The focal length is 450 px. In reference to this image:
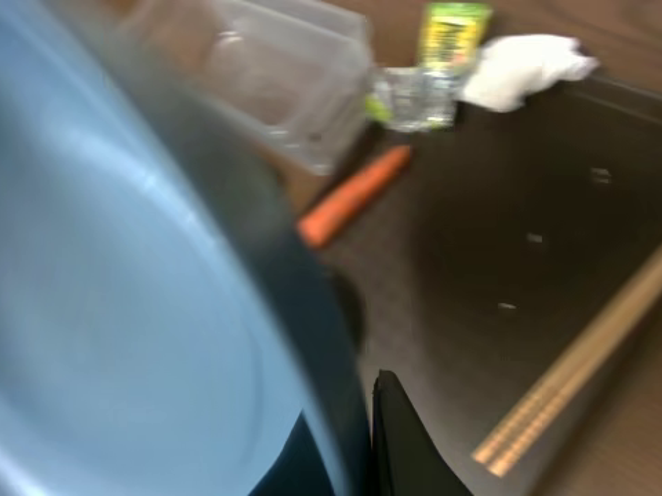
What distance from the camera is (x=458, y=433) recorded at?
0.321 meters

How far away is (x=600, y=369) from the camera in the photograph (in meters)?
0.295

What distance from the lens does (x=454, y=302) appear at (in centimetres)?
35.6

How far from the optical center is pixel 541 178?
0.359m

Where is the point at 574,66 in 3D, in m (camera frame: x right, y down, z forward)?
(0.202, -0.150, 0.355)

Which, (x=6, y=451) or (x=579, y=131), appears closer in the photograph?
(x=6, y=451)

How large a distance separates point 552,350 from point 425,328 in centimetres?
9.6

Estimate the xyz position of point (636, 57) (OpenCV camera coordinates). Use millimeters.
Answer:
(262, -164, 362)

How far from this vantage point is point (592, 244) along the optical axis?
32.5cm

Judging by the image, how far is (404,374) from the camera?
354mm

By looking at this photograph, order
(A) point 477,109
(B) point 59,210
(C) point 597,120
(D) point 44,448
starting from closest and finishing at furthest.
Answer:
(B) point 59,210 < (D) point 44,448 < (C) point 597,120 < (A) point 477,109

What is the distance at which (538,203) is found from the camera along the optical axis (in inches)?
13.92

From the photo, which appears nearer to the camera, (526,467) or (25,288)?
(25,288)

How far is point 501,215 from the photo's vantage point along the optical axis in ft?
1.192

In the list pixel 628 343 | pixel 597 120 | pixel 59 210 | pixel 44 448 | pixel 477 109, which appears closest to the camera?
pixel 59 210

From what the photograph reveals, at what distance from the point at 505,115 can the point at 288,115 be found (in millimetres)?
237

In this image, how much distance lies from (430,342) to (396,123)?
0.673 feet

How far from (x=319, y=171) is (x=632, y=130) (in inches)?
10.96

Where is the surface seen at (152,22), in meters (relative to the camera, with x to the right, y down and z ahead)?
(-0.216, -0.275, 0.555)

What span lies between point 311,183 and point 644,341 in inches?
12.56

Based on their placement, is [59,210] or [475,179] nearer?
[59,210]

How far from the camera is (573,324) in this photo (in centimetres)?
31.3

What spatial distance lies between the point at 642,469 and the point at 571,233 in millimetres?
166
